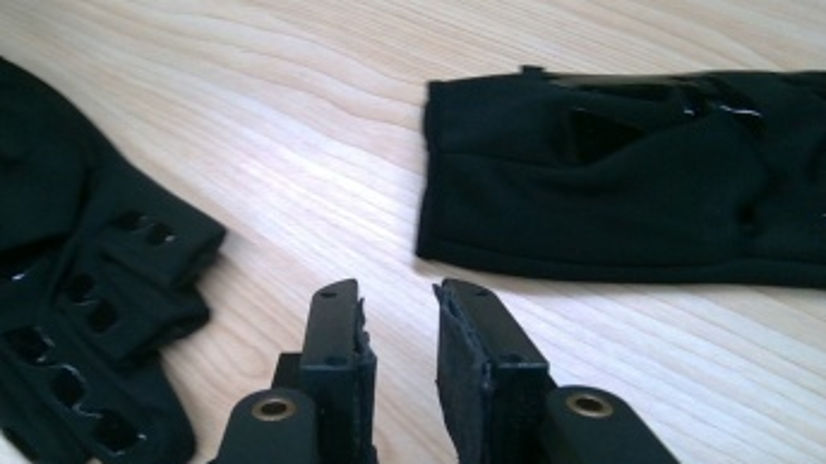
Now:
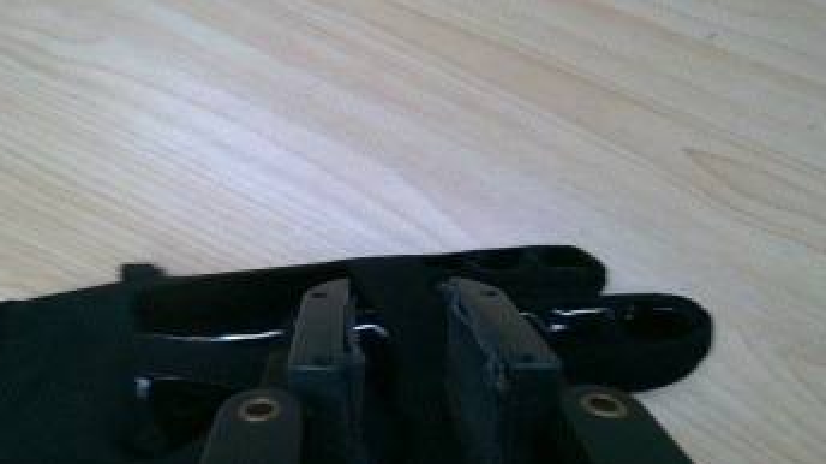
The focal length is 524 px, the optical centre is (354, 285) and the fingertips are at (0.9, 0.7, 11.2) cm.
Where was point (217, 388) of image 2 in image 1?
[624, 125]
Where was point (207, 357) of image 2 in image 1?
[619, 101]
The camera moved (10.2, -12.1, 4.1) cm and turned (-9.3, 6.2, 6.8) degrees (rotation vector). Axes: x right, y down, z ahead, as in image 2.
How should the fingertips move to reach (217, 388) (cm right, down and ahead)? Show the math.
In image 1: (624, 125)
Lens distortion: small
Corrected for the turn = (624, 125) rotated by (9.3, -6.2, -6.8) degrees = (546, 8)
Parallax in y = 8 - 388 = -380 px
Pixels from centre = 8 - 285 = -277 px
Depth = (focal length * move down - pixels from centre * move ahead) / parallax = (524 * (-12.1) - (-277) * 4.1) / (-380) = (-6340.4 - (-1135.7)) / (-380) = -5204.7 / (-380) = 13.7 cm
Right of the camera = (x - centre x) * depth / focal length = (217 - 354) * 13.7 / 524 = -3.6 cm
Down from the camera = (y - centre y) * depth / focal length = (388 - 285) * 13.7 / 524 = 2.7 cm
From the fingertips = (right, down, depth) - fingertips = (-3.6, 2.7, 13.7) - (0.9, 0.7, 11.2) = (-4.5, 2.0, 2.5) cm
Would closing now pinch that exact spot? no
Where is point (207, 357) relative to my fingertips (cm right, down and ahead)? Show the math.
In image 1: (619, 101)
Lens distortion: small
Corrected for the turn = (619, 101) rotated by (9.3, -6.2, -6.8) degrees = (540, -18)
Parallax in y = -18 - 357 = -375 px
Pixels from centre = -18 - 285 = -303 px
Depth = (focal length * move down - pixels from centre * move ahead) / parallax = (524 * (-12.1) - (-303) * 4.1) / (-375) = (-6340.4 - (-1242.3)) / (-375) = -5098.1 / (-375) = 13.6 cm
Right of the camera = (x - centre x) * depth / focal length = (207 - 354) * 13.6 / 524 = -3.8 cm
Down from the camera = (y - centre y) * depth / focal length = (357 - 285) * 13.6 / 524 = 1.9 cm
From the fingertips = (right, down, depth) - fingertips = (-3.8, 1.9, 13.6) - (0.9, 0.7, 11.2) = (-4.7, 1.2, 2.4) cm
Would closing now pinch that exact spot? no
